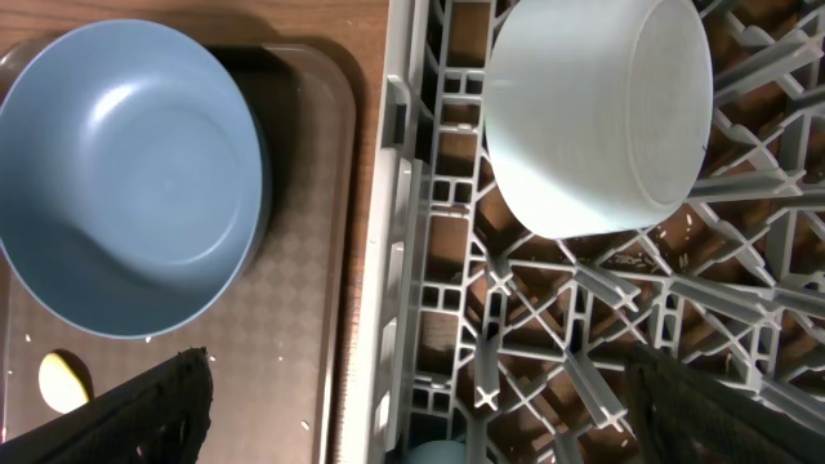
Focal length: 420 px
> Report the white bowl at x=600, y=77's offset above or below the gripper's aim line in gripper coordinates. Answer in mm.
up by 59
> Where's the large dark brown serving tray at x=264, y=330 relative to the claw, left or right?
left
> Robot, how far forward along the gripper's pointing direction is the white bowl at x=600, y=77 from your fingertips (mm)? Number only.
86
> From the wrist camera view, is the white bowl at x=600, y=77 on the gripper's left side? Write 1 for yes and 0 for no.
0
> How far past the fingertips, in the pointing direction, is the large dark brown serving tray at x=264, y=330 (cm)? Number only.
17.1
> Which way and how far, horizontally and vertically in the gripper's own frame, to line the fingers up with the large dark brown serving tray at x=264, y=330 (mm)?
left by 105; down by 120
